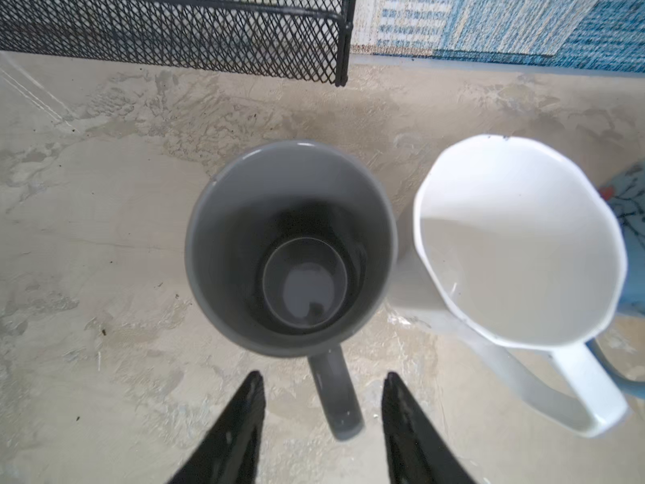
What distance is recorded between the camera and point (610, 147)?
0.24 metres

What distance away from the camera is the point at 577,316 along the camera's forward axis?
0.328ft

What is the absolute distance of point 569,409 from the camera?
0.10 metres

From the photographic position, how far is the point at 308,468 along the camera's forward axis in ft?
0.58

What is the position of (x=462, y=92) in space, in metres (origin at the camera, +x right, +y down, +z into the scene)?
(0.135, -0.136, 0.256)

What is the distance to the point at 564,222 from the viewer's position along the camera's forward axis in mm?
111

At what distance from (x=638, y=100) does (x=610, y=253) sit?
286mm

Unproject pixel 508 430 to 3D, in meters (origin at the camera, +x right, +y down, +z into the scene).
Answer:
(0.125, 0.118, 0.182)

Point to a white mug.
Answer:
(515, 238)

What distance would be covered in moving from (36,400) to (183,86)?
25.1 cm

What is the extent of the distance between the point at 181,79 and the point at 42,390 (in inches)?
9.97

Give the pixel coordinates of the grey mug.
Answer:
(289, 247)

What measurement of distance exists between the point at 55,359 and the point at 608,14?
1.747 ft

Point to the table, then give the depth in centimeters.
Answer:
(80, 251), 21.2 centimeters

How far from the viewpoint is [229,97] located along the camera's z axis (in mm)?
251

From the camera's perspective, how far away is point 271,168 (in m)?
0.12

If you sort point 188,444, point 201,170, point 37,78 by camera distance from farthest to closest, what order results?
point 37,78, point 201,170, point 188,444

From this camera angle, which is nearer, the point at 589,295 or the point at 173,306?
the point at 589,295

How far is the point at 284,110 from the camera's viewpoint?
9.76 inches

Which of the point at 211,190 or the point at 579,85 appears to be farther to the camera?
the point at 579,85
